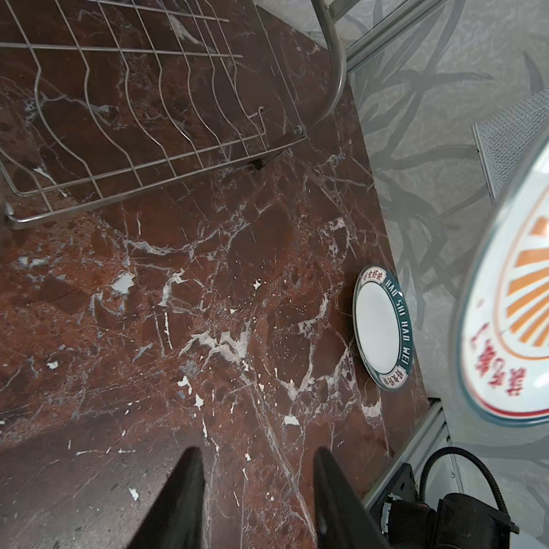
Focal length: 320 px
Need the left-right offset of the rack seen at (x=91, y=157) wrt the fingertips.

Left 0.146 m

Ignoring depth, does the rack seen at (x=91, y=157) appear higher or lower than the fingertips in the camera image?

Higher

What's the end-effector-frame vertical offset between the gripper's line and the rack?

Up 0.055 m

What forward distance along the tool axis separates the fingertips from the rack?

0.236 m

